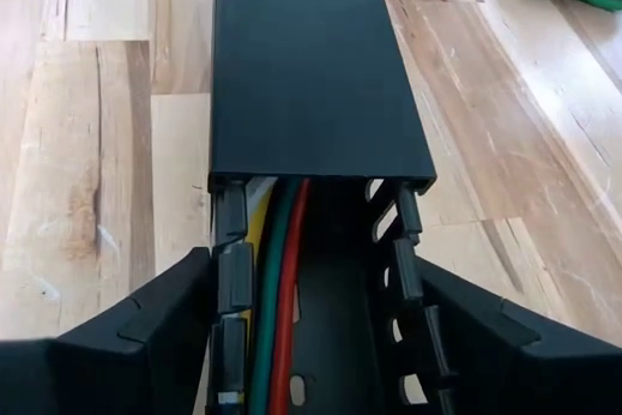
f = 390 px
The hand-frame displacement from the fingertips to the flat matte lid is 0.1 centimetres right, 5.1 centimetres up and 0.4 centimetres forward.
